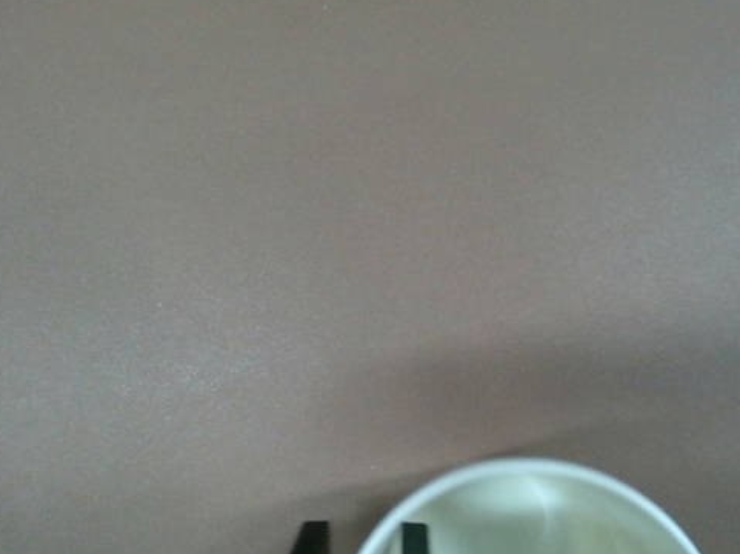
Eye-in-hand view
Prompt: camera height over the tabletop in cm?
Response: 20.0

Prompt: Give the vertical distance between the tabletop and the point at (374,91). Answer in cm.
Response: 0.0

